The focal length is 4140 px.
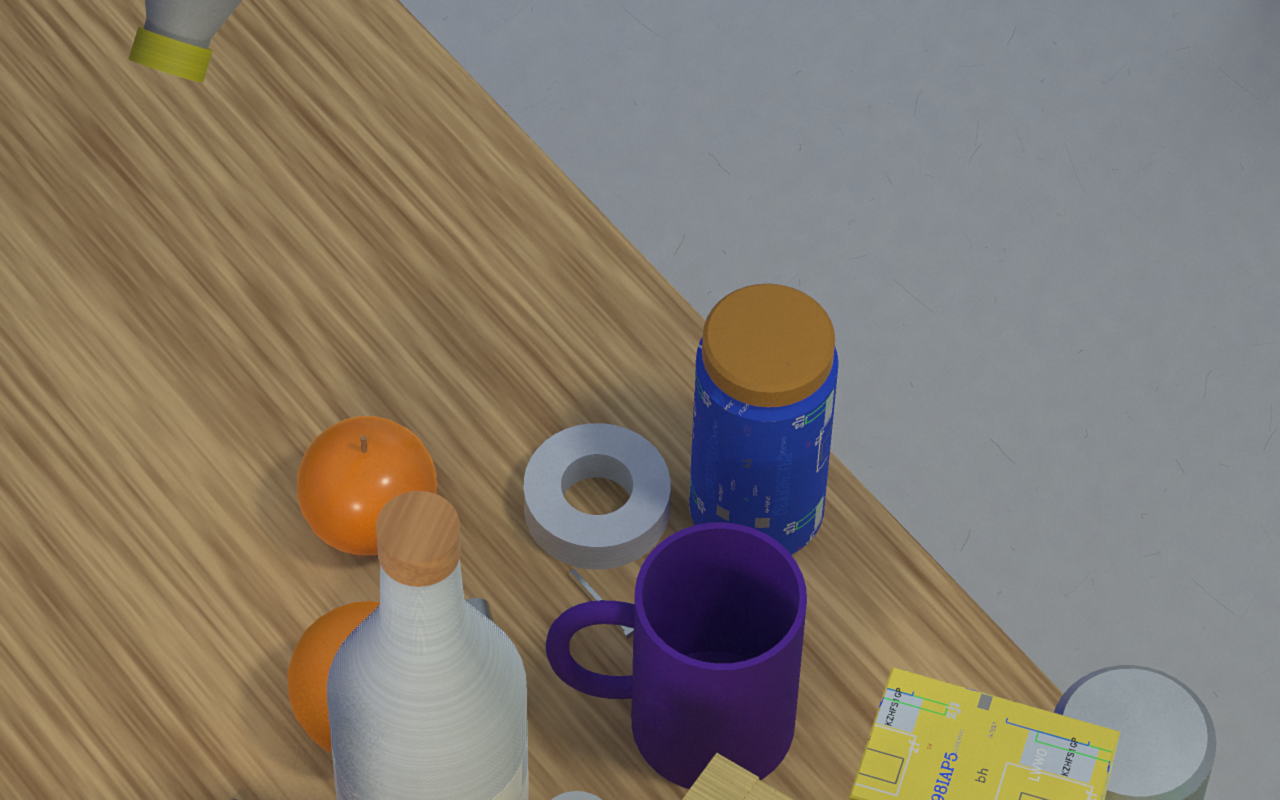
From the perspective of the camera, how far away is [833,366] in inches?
68.37

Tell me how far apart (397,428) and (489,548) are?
7.1 cm

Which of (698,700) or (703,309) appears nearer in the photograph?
(698,700)

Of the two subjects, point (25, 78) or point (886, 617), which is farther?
point (25, 78)

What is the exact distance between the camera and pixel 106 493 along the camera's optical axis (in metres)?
1.838

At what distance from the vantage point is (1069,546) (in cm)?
267.5

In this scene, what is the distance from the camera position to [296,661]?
5.696 ft

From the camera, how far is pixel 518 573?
71.57 inches

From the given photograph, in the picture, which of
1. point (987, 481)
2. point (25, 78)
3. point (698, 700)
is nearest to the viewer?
point (698, 700)

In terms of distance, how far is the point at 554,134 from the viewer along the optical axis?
2.855 metres

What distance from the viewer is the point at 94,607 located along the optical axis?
1805 millimetres

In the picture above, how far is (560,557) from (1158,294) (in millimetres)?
1051

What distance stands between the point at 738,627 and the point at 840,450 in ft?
3.107

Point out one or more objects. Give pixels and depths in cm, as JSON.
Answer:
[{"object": "jar", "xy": [764, 413], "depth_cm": 172.3}, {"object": "bottle", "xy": [426, 676], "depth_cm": 152.6}]

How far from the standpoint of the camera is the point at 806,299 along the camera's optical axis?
1.734 m

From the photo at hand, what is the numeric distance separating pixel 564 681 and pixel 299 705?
4.41 inches

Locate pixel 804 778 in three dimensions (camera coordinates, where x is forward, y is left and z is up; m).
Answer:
(1.763, -0.070, -0.161)

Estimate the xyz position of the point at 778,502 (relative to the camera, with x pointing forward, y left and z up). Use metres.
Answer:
(1.777, -0.060, -0.044)
